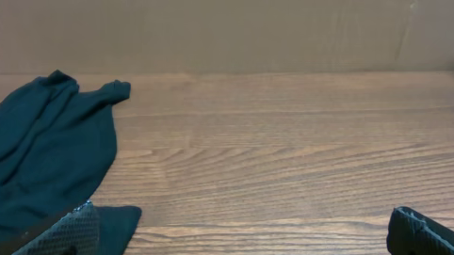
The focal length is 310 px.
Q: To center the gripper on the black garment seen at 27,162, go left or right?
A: Left.
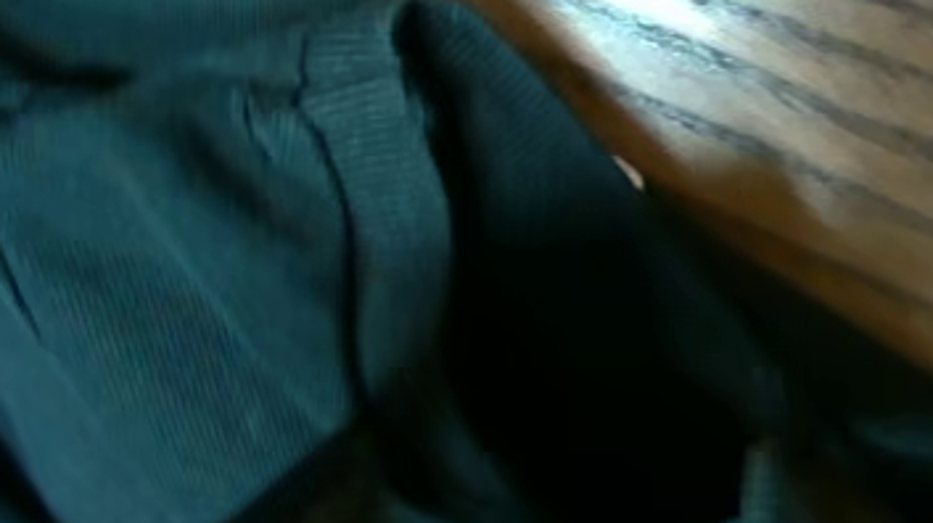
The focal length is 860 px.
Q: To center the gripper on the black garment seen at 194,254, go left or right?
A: Left.
